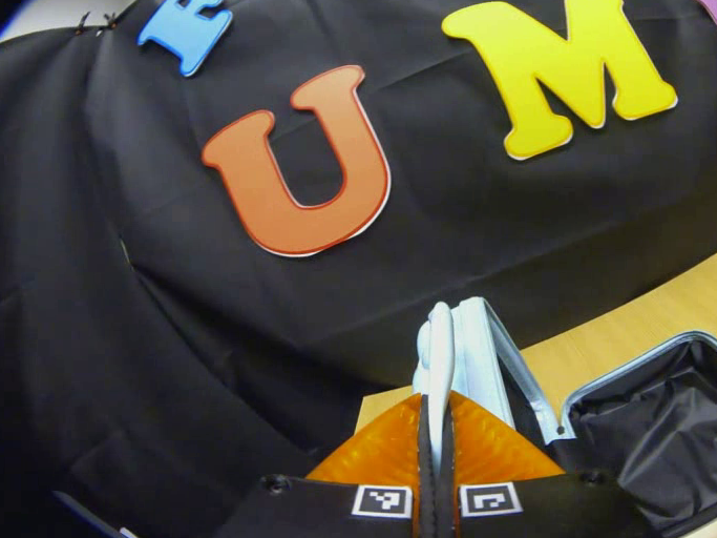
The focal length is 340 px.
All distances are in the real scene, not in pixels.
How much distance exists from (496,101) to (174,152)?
60.1cm

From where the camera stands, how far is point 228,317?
64.4cm

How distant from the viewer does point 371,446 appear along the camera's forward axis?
0.10m

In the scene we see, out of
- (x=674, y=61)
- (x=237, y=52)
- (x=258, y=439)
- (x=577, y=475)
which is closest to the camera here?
(x=577, y=475)

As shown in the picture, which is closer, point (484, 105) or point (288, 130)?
point (484, 105)

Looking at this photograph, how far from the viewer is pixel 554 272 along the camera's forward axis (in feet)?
1.53

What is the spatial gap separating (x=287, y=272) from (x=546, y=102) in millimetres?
529

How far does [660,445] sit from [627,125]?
516 mm

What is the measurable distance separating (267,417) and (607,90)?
98.4 cm

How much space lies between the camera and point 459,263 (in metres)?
0.50

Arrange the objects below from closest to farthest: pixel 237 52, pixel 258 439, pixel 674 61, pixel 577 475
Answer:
pixel 577 475 < pixel 674 61 < pixel 237 52 < pixel 258 439

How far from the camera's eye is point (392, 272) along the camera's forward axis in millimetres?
539

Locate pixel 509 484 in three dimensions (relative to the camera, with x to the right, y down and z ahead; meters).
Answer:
(0.033, 0.063, 0.062)

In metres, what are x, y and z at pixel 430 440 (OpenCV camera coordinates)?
(0.021, 0.067, 0.100)

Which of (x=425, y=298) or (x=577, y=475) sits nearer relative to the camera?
(x=577, y=475)

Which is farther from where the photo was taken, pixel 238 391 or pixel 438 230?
pixel 238 391

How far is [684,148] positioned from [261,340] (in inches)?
35.01

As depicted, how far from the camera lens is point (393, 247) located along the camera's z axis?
0.53m

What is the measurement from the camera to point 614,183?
38.5cm

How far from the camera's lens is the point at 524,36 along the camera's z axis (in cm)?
34.6

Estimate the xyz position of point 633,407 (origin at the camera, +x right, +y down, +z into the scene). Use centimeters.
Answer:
(32.0, 20.5, 27.6)

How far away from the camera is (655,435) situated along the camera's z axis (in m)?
0.22

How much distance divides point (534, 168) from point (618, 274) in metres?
0.26
